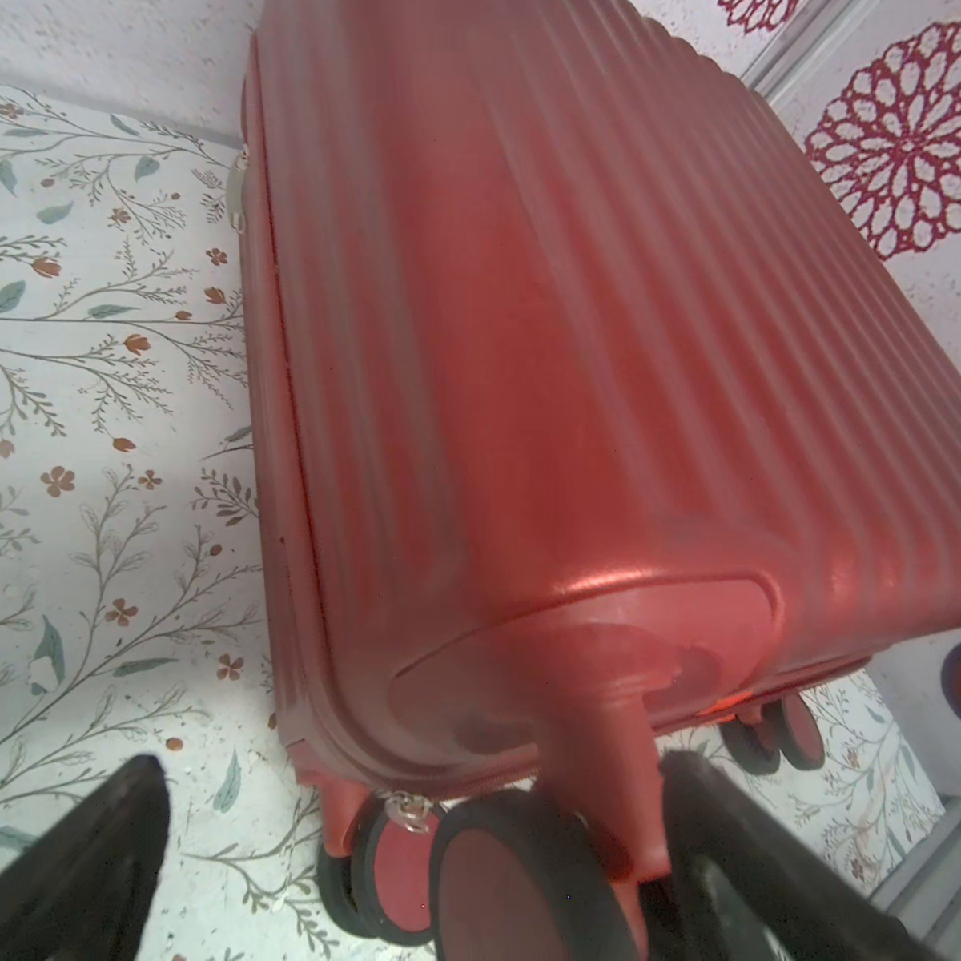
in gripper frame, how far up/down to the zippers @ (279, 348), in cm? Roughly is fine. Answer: up by 3
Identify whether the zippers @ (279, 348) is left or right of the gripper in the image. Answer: left
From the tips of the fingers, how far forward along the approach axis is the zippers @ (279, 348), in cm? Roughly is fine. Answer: 15
